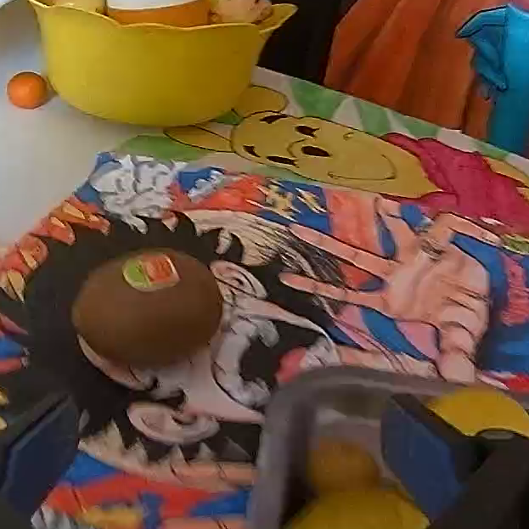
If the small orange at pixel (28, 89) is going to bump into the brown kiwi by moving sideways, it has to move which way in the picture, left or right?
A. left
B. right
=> B
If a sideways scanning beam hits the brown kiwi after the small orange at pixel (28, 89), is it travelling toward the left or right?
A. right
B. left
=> A
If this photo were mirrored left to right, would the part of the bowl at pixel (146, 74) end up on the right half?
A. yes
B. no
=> A
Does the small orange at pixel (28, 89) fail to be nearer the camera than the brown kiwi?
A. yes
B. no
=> A
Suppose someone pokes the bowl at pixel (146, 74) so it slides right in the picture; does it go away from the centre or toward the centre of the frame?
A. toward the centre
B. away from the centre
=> A
